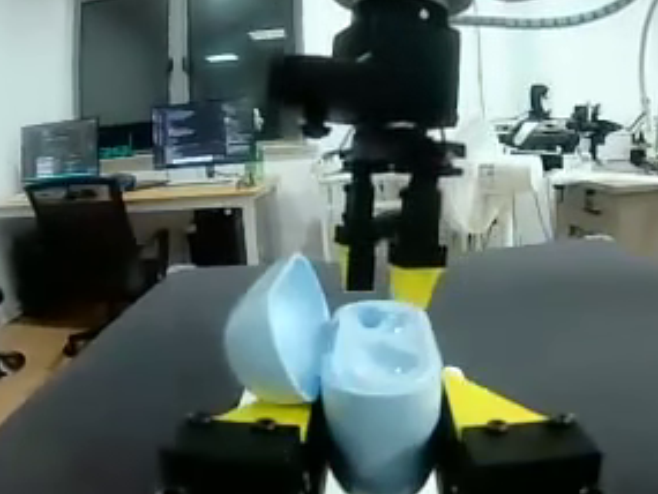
nearer item, the spot at pixel (292, 42) vs the spot at pixel (375, 437)	the spot at pixel (375, 437)
nearer item, the spot at pixel (169, 121) vs the spot at pixel (485, 192)	the spot at pixel (485, 192)
nearer item, the spot at pixel (375, 317) vs the spot at pixel (61, 137)	the spot at pixel (375, 317)
